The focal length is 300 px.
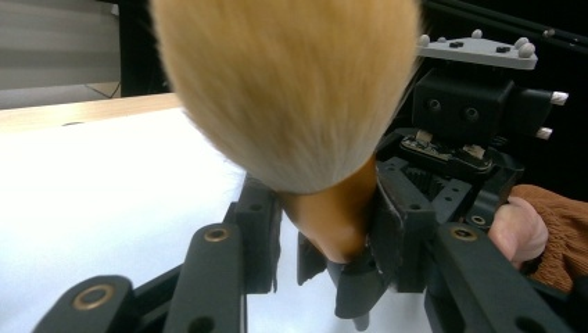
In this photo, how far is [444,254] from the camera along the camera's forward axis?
0.062 metres

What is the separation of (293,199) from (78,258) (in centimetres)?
21.3

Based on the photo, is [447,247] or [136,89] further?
[136,89]

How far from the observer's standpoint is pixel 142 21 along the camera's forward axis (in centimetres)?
114.8

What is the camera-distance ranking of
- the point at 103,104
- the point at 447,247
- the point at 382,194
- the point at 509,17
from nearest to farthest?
the point at 447,247 → the point at 382,194 → the point at 103,104 → the point at 509,17

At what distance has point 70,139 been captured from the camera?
0.335 m

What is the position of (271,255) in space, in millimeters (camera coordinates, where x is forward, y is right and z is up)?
(77, -6, -23)

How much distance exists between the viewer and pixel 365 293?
4.24 inches

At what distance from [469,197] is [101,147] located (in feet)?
1.188

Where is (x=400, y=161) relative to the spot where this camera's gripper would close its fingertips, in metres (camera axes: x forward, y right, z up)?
(0.070, 0.055, 0.010)

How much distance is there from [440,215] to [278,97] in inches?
4.50

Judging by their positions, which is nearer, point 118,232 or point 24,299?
point 24,299

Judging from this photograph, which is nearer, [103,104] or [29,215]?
[29,215]

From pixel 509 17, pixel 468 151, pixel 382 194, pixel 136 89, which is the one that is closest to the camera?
pixel 382 194

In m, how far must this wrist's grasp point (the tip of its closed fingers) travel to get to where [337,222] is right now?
0.030

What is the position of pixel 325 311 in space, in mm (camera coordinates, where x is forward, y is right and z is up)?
(241, 25, -117)

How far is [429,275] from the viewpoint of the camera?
7.0 cm

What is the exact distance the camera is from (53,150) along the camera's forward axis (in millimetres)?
310

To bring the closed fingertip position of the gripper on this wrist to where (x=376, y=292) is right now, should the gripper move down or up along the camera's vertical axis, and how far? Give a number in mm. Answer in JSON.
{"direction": "down", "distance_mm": 41}

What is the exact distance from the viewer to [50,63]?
4.296ft

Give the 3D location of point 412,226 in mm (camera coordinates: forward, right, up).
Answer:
(71, 28, -14)

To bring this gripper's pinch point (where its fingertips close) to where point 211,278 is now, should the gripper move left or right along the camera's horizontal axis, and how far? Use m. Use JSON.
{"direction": "left", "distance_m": 0.025}

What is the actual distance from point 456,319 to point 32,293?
237mm

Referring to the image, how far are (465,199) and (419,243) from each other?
0.096 meters

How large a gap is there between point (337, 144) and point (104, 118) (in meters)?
0.465

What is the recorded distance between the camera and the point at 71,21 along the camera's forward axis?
130.0cm

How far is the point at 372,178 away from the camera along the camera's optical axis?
8.3 cm
